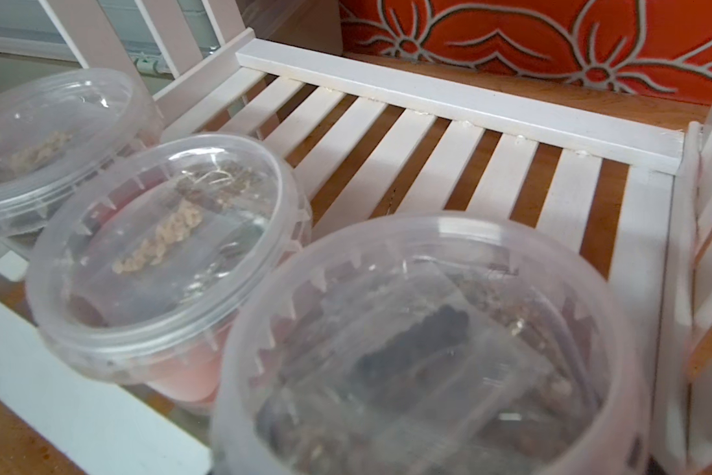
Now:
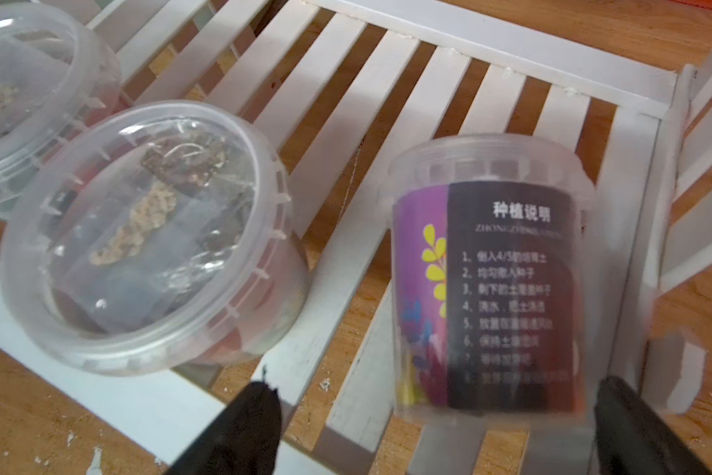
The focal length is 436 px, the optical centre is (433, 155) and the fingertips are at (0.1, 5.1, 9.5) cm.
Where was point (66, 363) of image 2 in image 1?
[72, 360]
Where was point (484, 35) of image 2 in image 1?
[496, 108]
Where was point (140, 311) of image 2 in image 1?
[152, 310]
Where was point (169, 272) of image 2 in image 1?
[185, 278]
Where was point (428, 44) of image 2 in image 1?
[443, 119]
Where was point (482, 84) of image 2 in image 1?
[495, 151]
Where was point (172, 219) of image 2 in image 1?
[196, 233]
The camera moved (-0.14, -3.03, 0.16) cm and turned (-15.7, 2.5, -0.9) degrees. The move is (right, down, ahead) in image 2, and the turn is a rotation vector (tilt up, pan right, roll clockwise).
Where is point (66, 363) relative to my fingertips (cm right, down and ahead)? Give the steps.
Same point in image 1: (72, 360)
Lens distortion: small
With the camera's turn undone = (72, 360) rotated by (15.7, -2.5, 0.9) degrees = (69, 227)
Parallax in y = 227 - 363 = -136 px
Pixels from centre = 227 - 155 = 72 px
Depth = (focal length * move down - pixels from centre * move ahead) / parallax = (436 * (-3.03) - 72 * 0.16) / (-136) = (-1321.08 - 11.52) / (-136) = -1332.6 / (-136) = 9.8 cm
Right of the camera ~ -8.2 cm
Down from the camera ~ 4.4 cm
From the fingertips = (right, down, depth) - fingertips = (-8.2, 4.4, 9.8) - (0.1, 5.1, 9.5) = (-8.3, -0.7, 0.3) cm
Between the fingers? no
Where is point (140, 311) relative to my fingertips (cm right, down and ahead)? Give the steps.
Same point in image 1: (152, 310)
Lens distortion: small
With the camera's turn undone = (152, 310) rotated by (15.7, -2.5, 0.9) degrees = (140, 183)
Parallax in y = 183 - 311 = -128 px
Pixels from centre = 183 - 155 = 28 px
Depth = (focal length * move down - pixels from centre * move ahead) / parallax = (436 * (-3.03) - 28 * 0.16) / (-128) = (-1321.08 - 4.48) / (-128) = -1325.56 / (-128) = 10.4 cm
Right of the camera ~ -7.0 cm
Down from the camera ~ 3.5 cm
From the fingertips = (right, down, depth) - fingertips = (-7.0, 3.5, 10.4) - (0.1, 5.1, 9.5) = (-7.1, -1.6, 0.9) cm
Between the fingers? no
